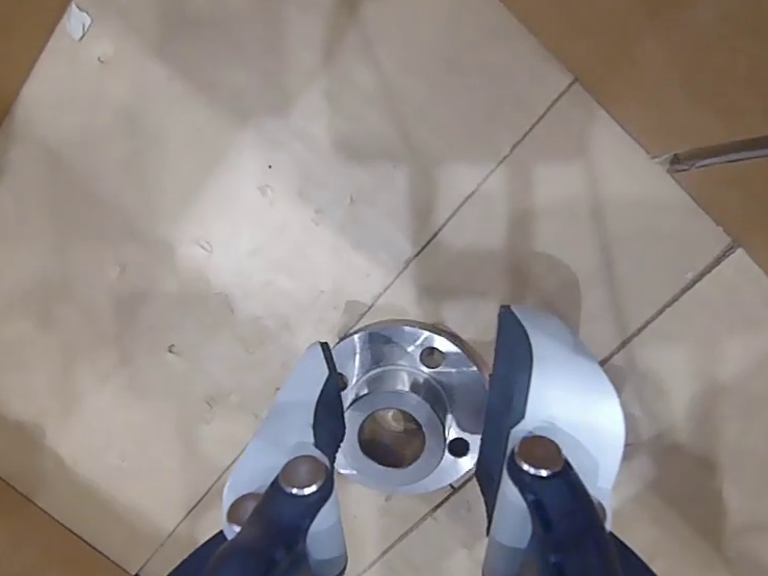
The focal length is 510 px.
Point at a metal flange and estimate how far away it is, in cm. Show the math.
Pixel: (396, 427)
Edge pixels: (408, 320), (414, 493)
Size in pixels = sqrt((414 - 408)**2 + (493 - 320)**2) = 173 px
Real size ~ 5.4 cm
Depth = focal length * real size / size in pixels = 510 * 5.4 / 173 = 15.9 cm
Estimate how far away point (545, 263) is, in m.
0.144
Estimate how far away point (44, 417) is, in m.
0.169
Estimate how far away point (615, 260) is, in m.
0.143
